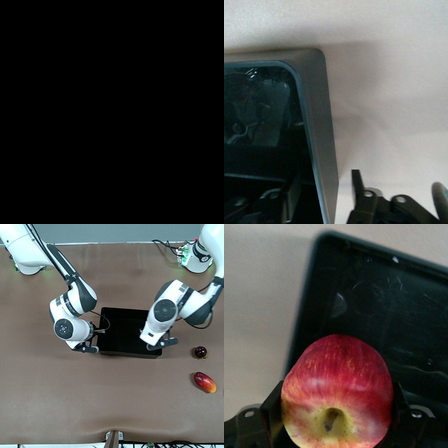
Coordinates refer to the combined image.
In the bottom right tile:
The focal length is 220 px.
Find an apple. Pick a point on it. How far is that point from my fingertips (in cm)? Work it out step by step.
Where the fingertips would meet: pixel (339, 397), depth ≈ 16.4 cm
Apple: pixel (336, 394), depth ≈ 11.7 cm
Forward = object depth − fingertip depth = 11.7 − 16.4 = -4.7 cm
Right of the fingertips ≈ 0.2 cm
Down from the fingertips ≈ -2.0 cm
Total distance = √(forward² + right² + down²) = √((-4.7)² + 0.2² + (-2.0)²) = 5.1 cm
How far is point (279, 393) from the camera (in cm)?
13.6
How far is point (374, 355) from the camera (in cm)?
14.3
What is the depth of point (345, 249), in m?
0.254
